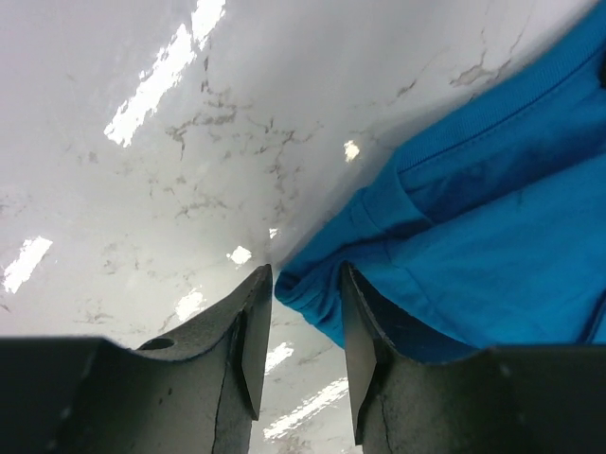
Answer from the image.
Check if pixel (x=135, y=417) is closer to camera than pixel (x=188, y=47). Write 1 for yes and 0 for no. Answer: 1
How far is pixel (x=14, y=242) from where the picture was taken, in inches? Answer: 5.5in.
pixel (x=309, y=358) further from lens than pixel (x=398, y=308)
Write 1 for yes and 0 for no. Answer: 1
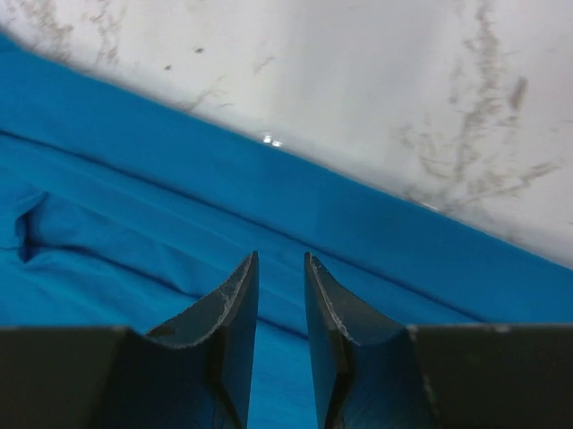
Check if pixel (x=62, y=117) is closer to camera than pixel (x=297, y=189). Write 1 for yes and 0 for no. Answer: 0
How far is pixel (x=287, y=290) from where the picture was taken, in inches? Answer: 8.3in.
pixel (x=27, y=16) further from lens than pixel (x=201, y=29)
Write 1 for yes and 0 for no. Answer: 1
